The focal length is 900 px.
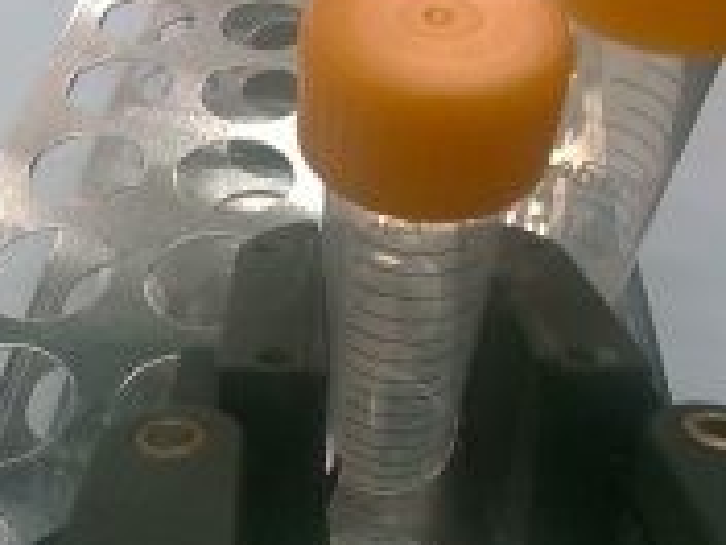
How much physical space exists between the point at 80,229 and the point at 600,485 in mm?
86

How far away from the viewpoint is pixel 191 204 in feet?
0.454

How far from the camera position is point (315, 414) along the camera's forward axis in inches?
3.06

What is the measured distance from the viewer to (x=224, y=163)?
0.146 meters

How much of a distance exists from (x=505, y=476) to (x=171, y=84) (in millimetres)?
104

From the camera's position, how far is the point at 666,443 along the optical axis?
73 mm

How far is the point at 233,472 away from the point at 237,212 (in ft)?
0.243

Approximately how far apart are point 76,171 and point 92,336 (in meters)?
0.036

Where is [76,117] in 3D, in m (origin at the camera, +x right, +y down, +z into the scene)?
(-0.049, -0.026, 0.153)

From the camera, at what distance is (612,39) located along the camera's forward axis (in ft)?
0.287

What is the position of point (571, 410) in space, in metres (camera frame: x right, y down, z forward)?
(0.018, 0.012, 0.077)

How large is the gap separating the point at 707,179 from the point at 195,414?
0.768ft

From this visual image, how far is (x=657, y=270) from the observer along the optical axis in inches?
9.59

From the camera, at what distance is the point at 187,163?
14.5 centimetres

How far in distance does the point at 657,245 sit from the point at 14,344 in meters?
0.186

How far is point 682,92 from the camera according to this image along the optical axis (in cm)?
9.2

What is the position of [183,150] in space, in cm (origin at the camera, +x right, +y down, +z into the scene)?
(-3.0, -2.0, 14.8)

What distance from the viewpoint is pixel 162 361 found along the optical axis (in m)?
0.114
